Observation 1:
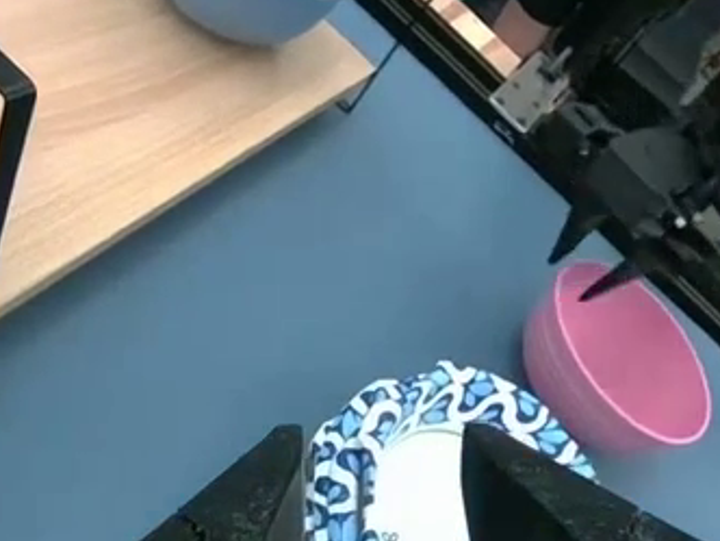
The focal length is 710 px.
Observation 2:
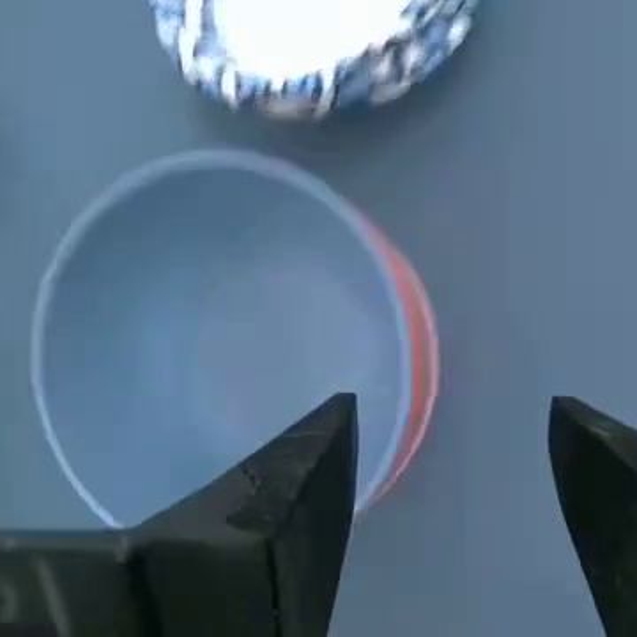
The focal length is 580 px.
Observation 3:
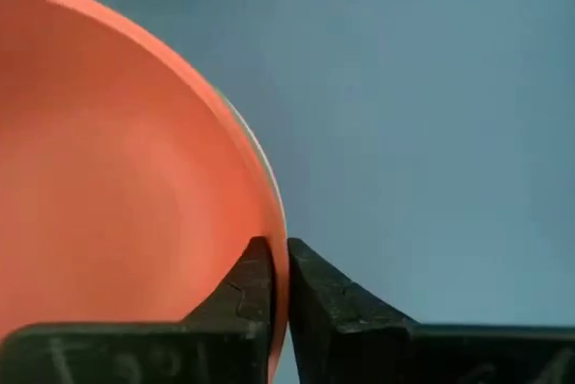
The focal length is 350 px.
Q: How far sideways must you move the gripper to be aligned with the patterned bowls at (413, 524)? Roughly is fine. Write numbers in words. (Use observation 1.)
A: right four centimetres
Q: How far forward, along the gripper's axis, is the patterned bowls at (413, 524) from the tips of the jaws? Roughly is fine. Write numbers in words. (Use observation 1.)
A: twenty-three centimetres
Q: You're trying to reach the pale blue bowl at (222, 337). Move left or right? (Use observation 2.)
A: left
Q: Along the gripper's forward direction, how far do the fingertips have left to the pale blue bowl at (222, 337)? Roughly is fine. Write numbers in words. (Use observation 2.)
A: eighteen centimetres
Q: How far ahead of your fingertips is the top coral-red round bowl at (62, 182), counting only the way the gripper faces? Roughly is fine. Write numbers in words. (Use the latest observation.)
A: two centimetres
